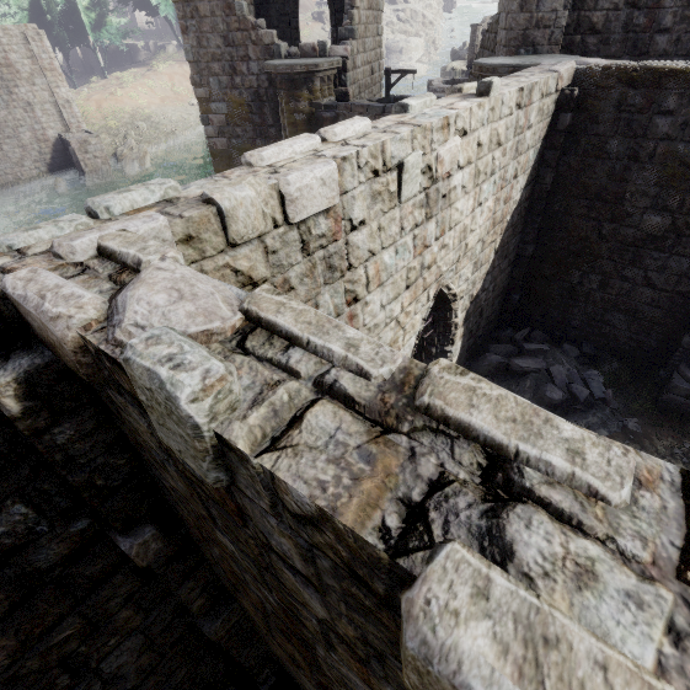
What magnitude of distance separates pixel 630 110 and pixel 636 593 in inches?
373

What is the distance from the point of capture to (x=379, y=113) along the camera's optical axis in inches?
456

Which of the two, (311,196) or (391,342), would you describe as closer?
(311,196)

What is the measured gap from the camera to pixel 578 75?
740 cm

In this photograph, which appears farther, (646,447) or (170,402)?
(646,447)

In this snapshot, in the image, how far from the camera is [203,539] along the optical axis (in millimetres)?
2827

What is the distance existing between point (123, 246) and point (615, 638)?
2383 mm

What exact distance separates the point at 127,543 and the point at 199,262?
6.56ft

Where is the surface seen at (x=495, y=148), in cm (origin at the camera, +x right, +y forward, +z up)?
(232, 598, 305)

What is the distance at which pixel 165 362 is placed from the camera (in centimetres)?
118

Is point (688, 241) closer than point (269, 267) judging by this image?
No

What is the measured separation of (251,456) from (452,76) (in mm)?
56949

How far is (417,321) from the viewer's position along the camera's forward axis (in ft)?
21.0

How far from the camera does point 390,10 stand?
6636cm

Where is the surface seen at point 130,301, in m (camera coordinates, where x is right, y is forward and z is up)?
(-0.86, 1.57, 0.18)

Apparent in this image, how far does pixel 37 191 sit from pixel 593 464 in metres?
40.0

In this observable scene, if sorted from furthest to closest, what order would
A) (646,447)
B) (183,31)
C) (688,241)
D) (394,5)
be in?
(394,5) → (183,31) → (646,447) → (688,241)

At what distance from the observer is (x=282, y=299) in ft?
5.32

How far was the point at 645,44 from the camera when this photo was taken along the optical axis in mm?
9611

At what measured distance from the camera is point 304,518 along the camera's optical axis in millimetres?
1102

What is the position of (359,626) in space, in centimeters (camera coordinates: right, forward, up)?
(5, 139, -97)

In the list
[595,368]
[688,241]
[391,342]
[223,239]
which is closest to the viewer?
[223,239]

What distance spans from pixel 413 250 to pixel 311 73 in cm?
1021
